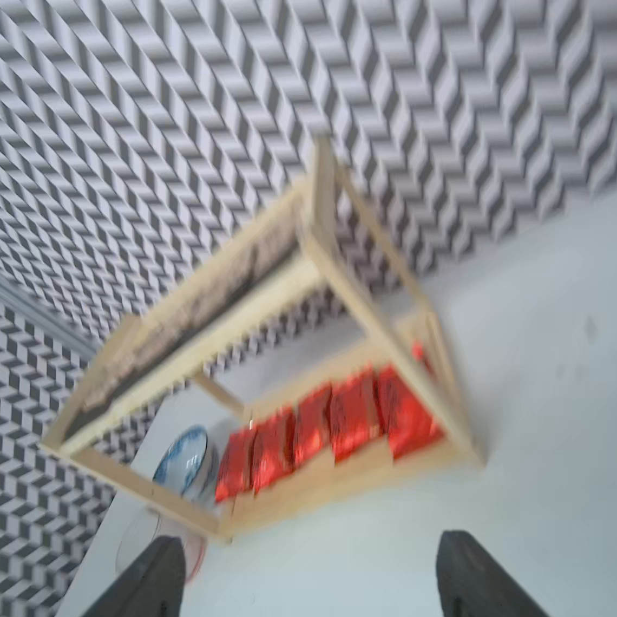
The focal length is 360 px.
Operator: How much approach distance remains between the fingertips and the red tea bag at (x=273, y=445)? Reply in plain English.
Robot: The approach depth from the fingertips to the red tea bag at (x=273, y=445) is about 24.3 centimetres.
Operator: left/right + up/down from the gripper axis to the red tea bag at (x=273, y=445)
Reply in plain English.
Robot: The sideways and vertical offset from the gripper's axis to the red tea bag at (x=273, y=445) is 1.2 centimetres left and 18.7 centimetres down.
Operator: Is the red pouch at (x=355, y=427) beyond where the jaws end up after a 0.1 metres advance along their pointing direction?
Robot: yes
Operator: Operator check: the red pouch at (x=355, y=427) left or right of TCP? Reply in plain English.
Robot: To reach the red pouch at (x=355, y=427), the hand has to go right.
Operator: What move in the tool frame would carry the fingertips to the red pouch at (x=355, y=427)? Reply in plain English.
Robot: The hand-frame displacement from the fingertips to the red pouch at (x=355, y=427) is 6.6 centimetres right, 13.0 centimetres down and 20.3 centimetres forward.
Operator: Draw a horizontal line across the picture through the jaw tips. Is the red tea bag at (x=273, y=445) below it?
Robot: No.
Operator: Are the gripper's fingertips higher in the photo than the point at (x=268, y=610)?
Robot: Yes.
